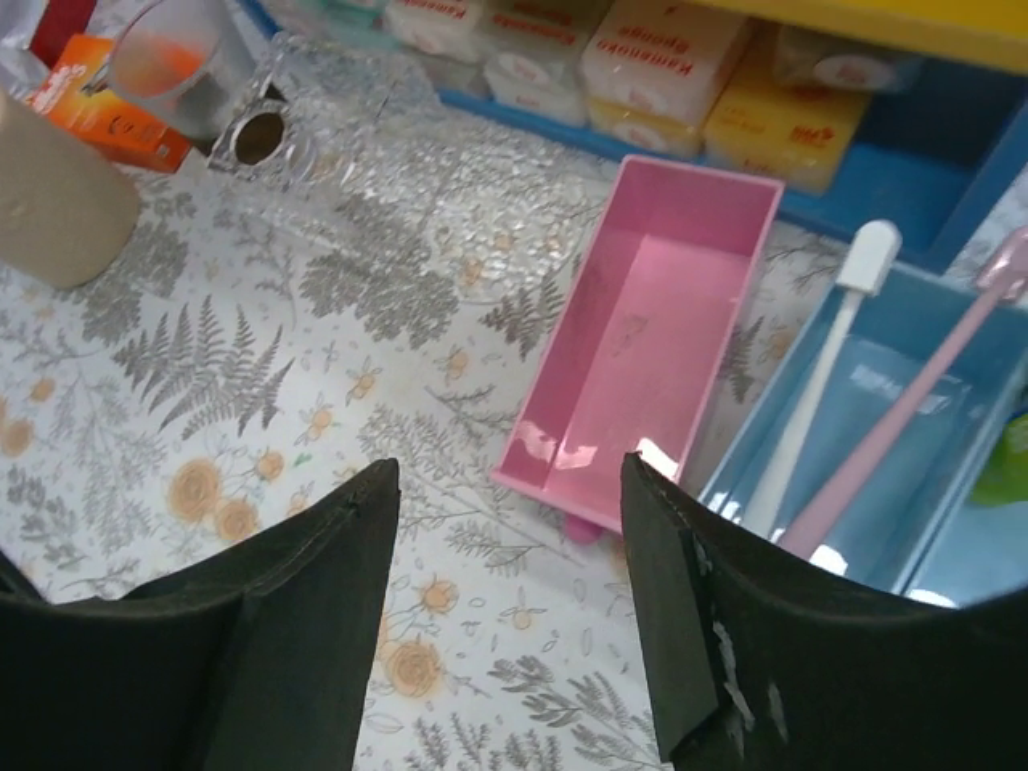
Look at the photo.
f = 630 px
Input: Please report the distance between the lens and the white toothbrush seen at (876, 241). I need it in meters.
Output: 0.236 m.
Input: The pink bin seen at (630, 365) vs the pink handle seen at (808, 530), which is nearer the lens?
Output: The pink handle.
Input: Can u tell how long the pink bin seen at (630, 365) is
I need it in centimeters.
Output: 17.4 cm.
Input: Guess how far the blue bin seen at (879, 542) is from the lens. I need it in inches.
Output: 11.0 in.
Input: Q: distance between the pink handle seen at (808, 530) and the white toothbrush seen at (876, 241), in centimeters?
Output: 12.2 cm.
